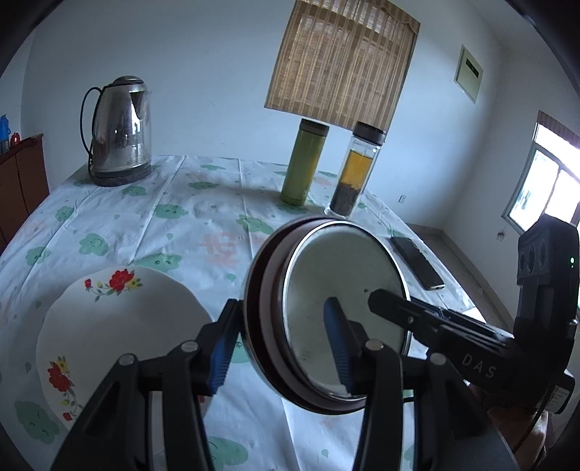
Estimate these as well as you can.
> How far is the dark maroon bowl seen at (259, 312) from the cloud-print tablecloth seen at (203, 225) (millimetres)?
280 mm
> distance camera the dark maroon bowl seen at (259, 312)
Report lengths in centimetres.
10.2 cm
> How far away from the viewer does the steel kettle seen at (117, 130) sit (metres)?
0.331 m
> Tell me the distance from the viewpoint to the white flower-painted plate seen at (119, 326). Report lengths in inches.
6.4 in
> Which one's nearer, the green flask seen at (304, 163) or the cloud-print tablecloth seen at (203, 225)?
the cloud-print tablecloth
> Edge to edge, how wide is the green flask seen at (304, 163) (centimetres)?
5.9 cm
